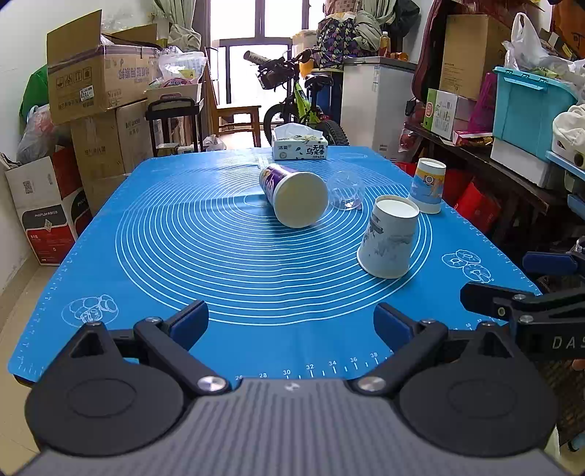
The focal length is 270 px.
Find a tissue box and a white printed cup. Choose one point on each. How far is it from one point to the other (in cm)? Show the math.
Tissue box: pixel (300, 147), depth ≈ 64.8 cm
White printed cup: pixel (388, 236), depth ≈ 28.4 cm
Difference in the image plane ≈ 24.1 cm
Depth difference = 64.8 − 28.4 = 36.4 cm
Straight-line distance = √(difference in the image plane² + depth difference²) = √(24.1² + 36.4²) = 43.7 cm
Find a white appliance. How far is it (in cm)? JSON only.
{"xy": [377, 103], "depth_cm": 141.0}
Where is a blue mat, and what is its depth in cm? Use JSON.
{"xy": [183, 249], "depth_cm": 34.6}
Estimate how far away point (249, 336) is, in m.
0.24
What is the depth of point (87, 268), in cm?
30.1
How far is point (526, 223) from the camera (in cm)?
71.0
